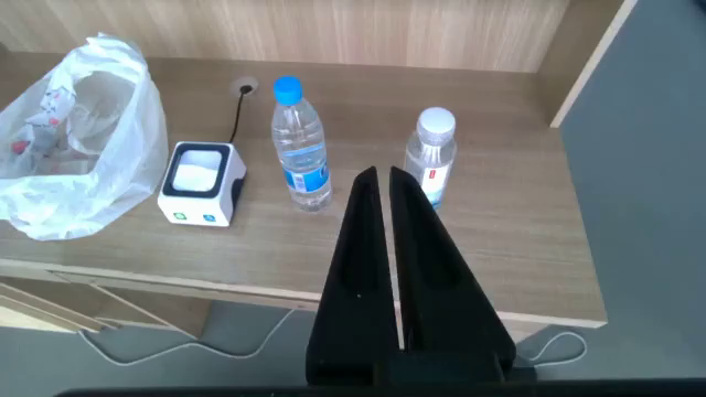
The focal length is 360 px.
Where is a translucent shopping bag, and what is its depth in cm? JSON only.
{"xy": [76, 139], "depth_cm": 63.2}
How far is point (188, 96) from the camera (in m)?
0.713
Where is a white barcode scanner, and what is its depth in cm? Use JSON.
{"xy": [201, 184], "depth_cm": 53.3}
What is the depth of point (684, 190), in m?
1.383
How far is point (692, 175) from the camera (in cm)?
140.8
